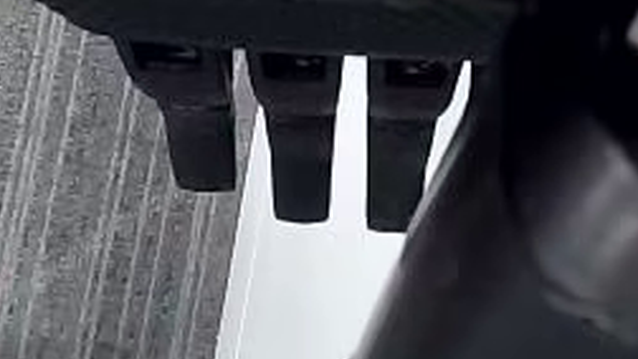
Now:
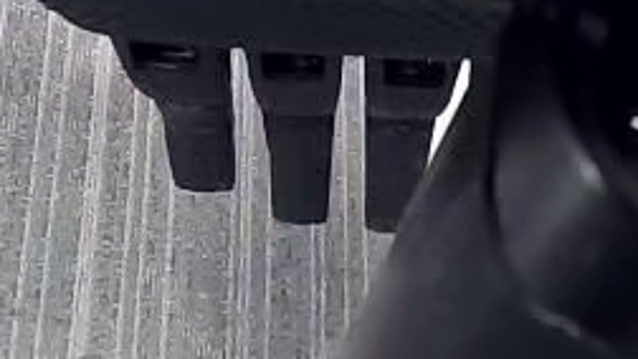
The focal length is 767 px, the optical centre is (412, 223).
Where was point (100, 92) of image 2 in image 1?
out of view
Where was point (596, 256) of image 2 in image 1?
on the gripper
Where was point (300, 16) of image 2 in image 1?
on the gripper
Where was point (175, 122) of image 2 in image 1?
on the gripper
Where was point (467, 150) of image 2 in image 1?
on the gripper
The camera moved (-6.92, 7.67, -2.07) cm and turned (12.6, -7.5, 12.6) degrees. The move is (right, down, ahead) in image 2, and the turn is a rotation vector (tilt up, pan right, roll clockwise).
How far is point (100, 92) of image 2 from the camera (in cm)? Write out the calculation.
In image 1: out of view, so can't triangulate
Depth by eye ~ 75.0 cm
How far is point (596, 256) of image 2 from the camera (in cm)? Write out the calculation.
In image 1: it moves with the camera, so can't triangulate
Depth by eye ~ 5.5 cm
